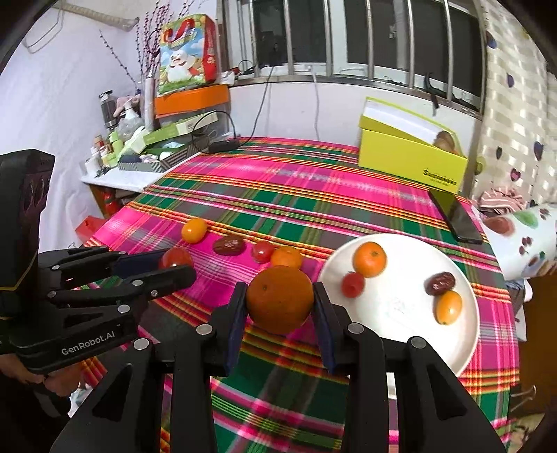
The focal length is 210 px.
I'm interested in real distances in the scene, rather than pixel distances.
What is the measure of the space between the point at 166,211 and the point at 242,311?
0.341 meters

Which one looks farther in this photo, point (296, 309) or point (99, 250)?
point (99, 250)

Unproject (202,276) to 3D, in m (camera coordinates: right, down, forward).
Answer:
(-0.092, 0.053, 0.250)

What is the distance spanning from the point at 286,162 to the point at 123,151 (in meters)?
0.618

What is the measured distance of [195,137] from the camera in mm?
622

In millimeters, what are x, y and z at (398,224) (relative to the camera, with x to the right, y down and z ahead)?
(193, -14, 303)

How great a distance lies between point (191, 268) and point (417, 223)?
1.106 ft

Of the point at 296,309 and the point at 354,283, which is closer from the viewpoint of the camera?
the point at 296,309

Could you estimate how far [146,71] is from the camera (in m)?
0.587

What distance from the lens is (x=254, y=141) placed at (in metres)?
0.656

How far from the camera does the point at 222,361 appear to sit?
65 mm

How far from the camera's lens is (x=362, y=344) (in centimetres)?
6.7

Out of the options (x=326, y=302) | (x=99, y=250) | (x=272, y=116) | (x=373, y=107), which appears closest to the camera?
(x=326, y=302)

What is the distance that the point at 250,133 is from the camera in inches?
31.95

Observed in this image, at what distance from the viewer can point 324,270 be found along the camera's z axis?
21.1cm

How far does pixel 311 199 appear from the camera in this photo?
0.366 metres

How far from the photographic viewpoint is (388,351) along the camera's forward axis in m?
0.067

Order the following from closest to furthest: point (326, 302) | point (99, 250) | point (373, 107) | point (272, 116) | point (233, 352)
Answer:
point (233, 352) < point (326, 302) < point (99, 250) < point (373, 107) < point (272, 116)

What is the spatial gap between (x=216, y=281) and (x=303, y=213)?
0.562 feet

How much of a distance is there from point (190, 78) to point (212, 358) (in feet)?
2.609

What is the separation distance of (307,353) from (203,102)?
0.766 meters

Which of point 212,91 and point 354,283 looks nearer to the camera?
point 354,283

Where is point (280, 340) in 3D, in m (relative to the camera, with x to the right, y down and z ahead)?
(0.004, 0.101, 0.186)
